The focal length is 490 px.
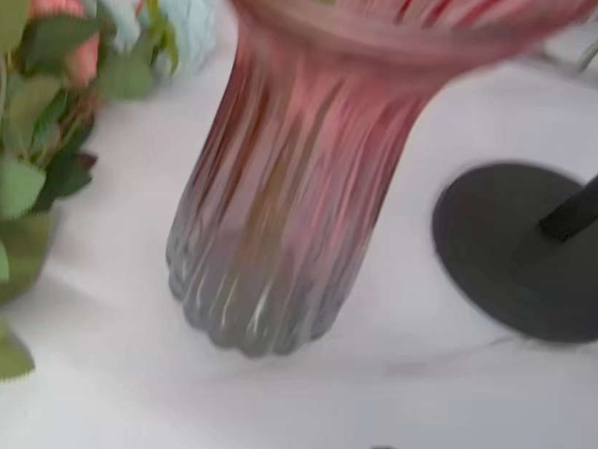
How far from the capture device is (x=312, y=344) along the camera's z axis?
303 millimetres

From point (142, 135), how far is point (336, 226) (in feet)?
0.67

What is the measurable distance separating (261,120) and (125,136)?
209mm

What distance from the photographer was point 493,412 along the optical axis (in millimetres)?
313

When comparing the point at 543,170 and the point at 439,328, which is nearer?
the point at 439,328

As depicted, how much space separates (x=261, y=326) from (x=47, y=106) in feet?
0.54

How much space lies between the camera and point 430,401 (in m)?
0.31

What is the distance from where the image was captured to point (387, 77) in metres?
0.12

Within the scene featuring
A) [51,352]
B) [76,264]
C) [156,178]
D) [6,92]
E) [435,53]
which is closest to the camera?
[435,53]

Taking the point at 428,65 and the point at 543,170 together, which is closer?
the point at 428,65

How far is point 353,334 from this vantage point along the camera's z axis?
0.31 metres

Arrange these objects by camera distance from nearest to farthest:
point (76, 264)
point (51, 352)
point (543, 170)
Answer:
point (51, 352), point (76, 264), point (543, 170)

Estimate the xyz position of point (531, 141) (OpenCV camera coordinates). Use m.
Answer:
(0.152, -0.055, 0.420)

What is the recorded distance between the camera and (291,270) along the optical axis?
205mm

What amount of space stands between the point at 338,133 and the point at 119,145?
0.749ft

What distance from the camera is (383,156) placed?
0.562 ft

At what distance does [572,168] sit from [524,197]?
0.195ft

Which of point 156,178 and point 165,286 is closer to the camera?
point 165,286

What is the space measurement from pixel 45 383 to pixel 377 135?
21.4 centimetres

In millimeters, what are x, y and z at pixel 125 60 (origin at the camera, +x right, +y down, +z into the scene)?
(-111, -100, 298)

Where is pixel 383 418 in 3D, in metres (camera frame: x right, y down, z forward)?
(0.040, 0.097, 0.295)

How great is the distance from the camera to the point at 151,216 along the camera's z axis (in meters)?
0.31

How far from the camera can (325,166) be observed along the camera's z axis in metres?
0.16
